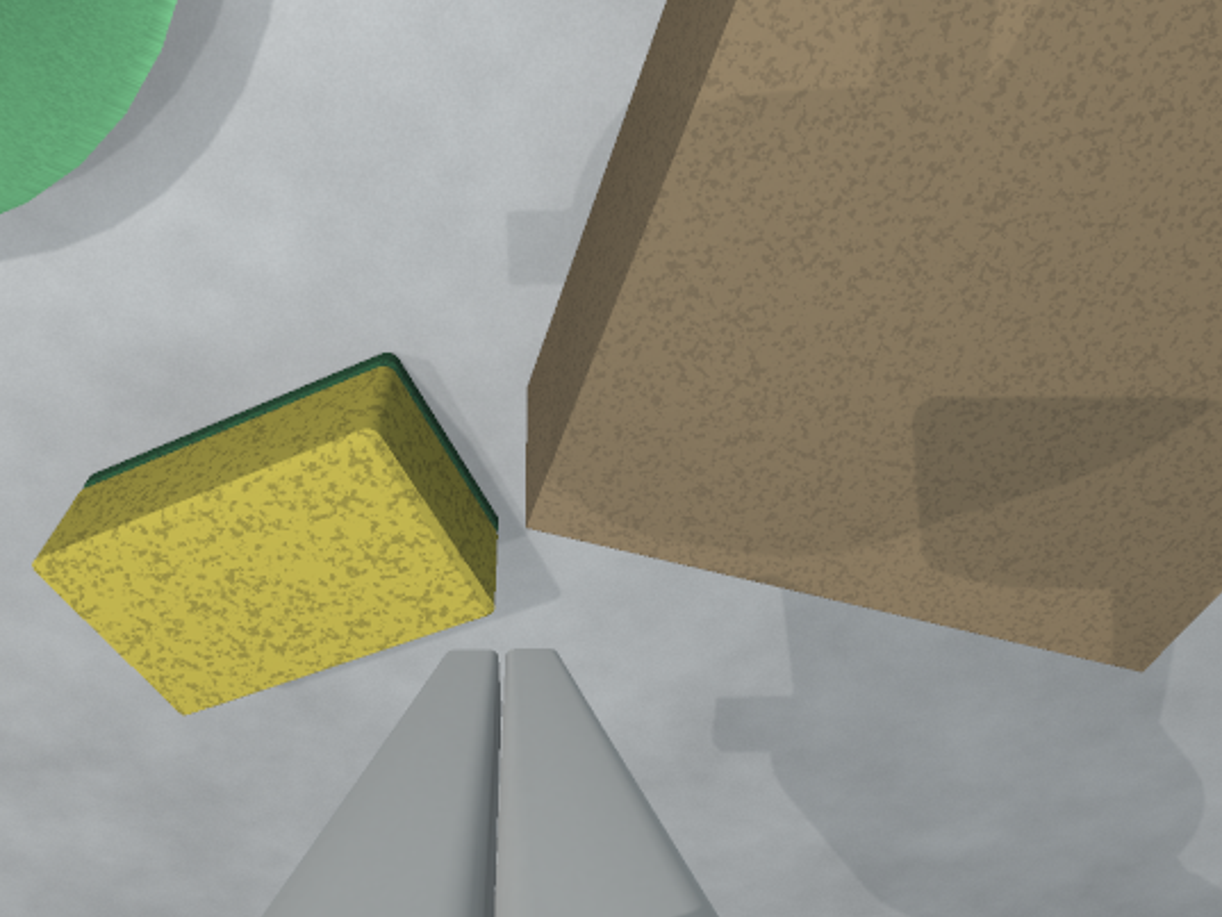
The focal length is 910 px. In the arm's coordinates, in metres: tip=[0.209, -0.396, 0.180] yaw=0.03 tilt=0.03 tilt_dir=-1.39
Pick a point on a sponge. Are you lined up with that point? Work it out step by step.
Sponge: pixel (281, 540)
Where the gripper would land: (517, 211)
Error right in the picture ≈ -0.059 m
Error up in the picture ≈ -0.067 m
Picture right, in the arm's axes = (cos(yaw), sin(yaw)) = (cos(0.03), sin(0.03)) = (1.000, 0.030)
Picture up, in the arm's axes = (-sin(yaw), cos(yaw)) = (-0.030, 1.000)
Move = error right * picture right + error up * picture up = -0.059 * (1.000, 0.030) + (-0.067) * (-0.030, 1.000) = (-0.057, -0.069) m
Target = tip + move = (0.209, -0.396) + (-0.057, -0.069) = (0.152, -0.465) m
Length of the move = sqrt((-0.057)^2 + (-0.069)^2) = 0.089 m
Lined up (within 0.02 m)? 0.089 >= 0.02, so no
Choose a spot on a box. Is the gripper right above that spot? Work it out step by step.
Box: pixel (931, 246)
Where the gripper would land: (517, 211)
Error right in the picture ≈ 0.072 m
Error up in the picture ≈ 0.014 m (as if seen from straight overhead; perspective puts the point's pixel below the landing spot)
Picture right, in the arm's axes = (cos(yaw), sin(yaw)) = (cos(0.03), sin(0.03)) = (1.000, 0.030)
Picture up, in the arm's axes = (-sin(yaw), cos(yaw)) = (-0.030, 1.000)
Move = error right * picture right + error up * picture up = 0.072 * (1.000, 0.030) + 0.014 * (-0.030, 1.000) = (0.072, 0.016) m
Target = tip + move = (0.209, -0.396) + (0.072, 0.016) = (0.281, -0.380) m
Length of the move = sqrt(0.072^2 + 0.016^2) = 0.074 m
Lined up (within 0.02 m)? 0.074 >= 0.02, so no
